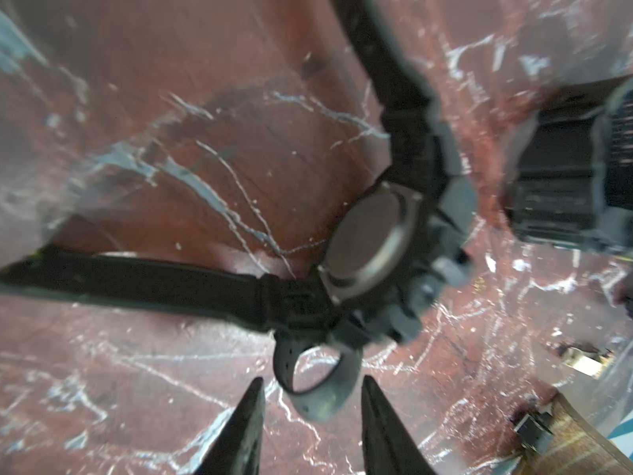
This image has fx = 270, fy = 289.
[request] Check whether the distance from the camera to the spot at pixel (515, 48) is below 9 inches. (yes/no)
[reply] yes
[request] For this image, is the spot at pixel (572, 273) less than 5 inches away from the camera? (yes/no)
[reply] no
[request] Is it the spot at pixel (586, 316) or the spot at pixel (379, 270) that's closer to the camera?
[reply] the spot at pixel (379, 270)
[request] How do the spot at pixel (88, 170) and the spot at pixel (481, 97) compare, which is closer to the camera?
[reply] the spot at pixel (88, 170)
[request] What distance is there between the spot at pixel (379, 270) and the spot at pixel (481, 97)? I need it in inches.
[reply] 3.6 inches
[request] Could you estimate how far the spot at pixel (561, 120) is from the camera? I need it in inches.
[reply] 4.4 inches
